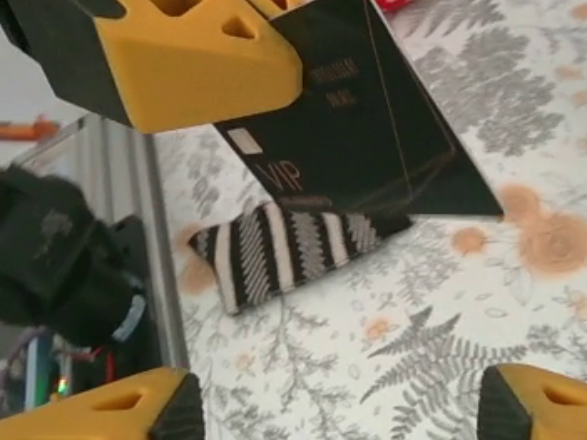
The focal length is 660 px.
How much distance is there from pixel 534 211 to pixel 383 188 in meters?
0.295

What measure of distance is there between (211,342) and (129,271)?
10.2cm

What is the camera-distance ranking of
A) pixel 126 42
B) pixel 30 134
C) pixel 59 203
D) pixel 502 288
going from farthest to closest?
pixel 30 134, pixel 59 203, pixel 502 288, pixel 126 42

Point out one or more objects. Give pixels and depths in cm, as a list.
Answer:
- black credit card (353, 117): 13.6 cm

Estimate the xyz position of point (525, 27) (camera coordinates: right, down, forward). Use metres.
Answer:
(0.189, -0.156, 0.513)

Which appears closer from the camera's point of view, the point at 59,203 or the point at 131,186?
the point at 59,203

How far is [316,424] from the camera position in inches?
15.83

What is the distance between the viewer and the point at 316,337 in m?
0.438

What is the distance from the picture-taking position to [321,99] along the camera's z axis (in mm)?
139

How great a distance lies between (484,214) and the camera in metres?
0.133

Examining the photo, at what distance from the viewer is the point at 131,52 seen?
126 millimetres

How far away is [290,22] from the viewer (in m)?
0.126

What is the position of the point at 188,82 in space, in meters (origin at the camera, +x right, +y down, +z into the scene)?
(-0.021, -0.028, 0.134)

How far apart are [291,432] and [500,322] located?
0.461 ft

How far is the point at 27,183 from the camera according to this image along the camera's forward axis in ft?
1.440

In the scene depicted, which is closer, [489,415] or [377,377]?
[489,415]

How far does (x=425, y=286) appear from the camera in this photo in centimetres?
42.1

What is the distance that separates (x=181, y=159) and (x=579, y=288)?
382 millimetres
